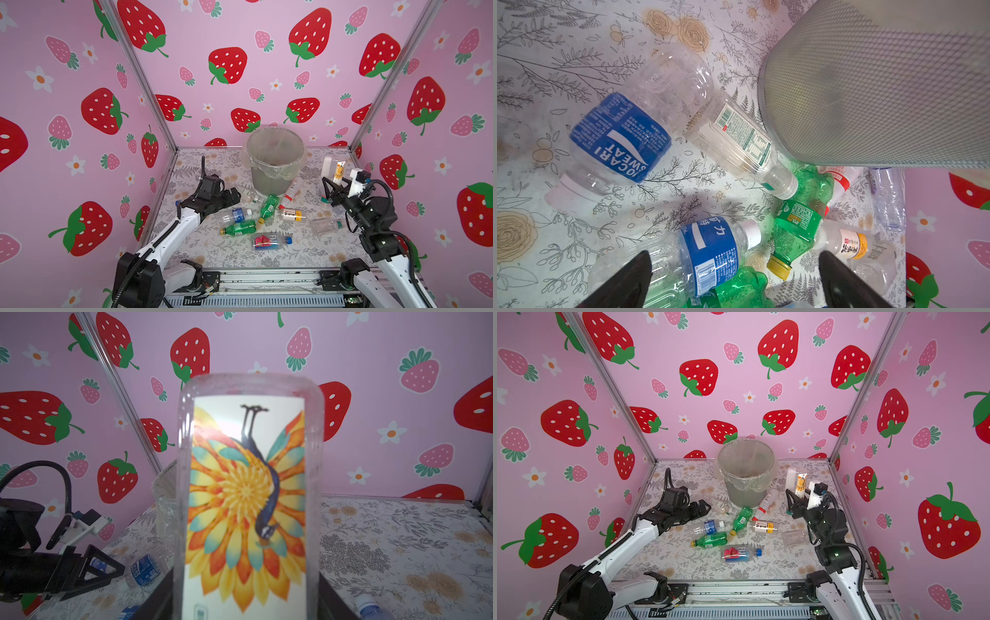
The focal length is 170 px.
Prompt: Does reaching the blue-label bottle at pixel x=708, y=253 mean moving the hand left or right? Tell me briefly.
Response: Confirmed: left.

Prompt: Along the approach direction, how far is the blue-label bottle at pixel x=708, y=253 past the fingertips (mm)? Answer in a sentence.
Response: That'd be 48 mm.

